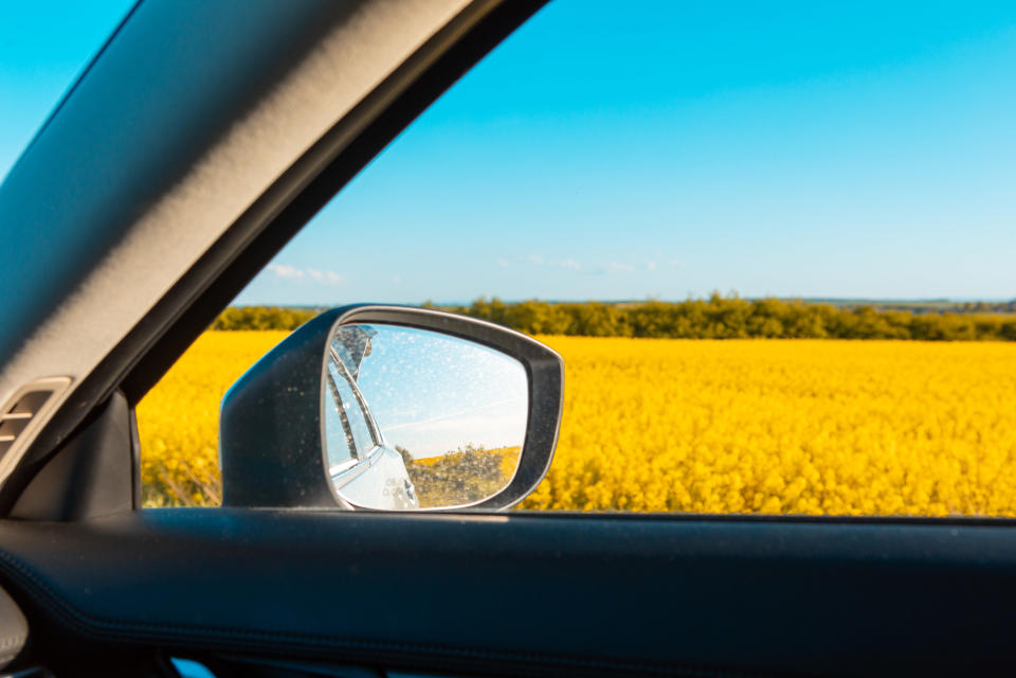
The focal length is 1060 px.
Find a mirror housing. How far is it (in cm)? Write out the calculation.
Position in the image: (295, 410)
Edge pixels: (219, 432), (562, 378)
Size in the image = √((562 - 219)² + (432 - 378)²) = 347 px
True size ≈ 23.7 cm
Depth = focal length × true size / size in the image = 1060 × 23.7 / 347 = 72.4 cm
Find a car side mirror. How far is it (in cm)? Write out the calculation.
Position in the image: (391, 416)
Edge pixels: (219, 432), (559, 400)
Size in the image = √((559 - 219)² + (432 - 400)²) = 342 px
True size ≈ 25.3 cm
Depth = focal length × true size / size in the image = 1060 × 25.3 / 342 = 78.4 cm
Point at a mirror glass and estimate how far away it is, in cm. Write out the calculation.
Position in the image: (419, 417)
Edge pixels: (322, 398), (523, 439)
Size in the image = √((523 - 322)² + (439 - 398)²) = 205 px
True size ≈ 15.3 cm
Depth = focal length × true size / size in the image = 1060 × 15.3 / 205 = 79.1 cm
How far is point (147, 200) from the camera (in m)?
0.586
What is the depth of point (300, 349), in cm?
71.2
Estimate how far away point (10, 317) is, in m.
0.611
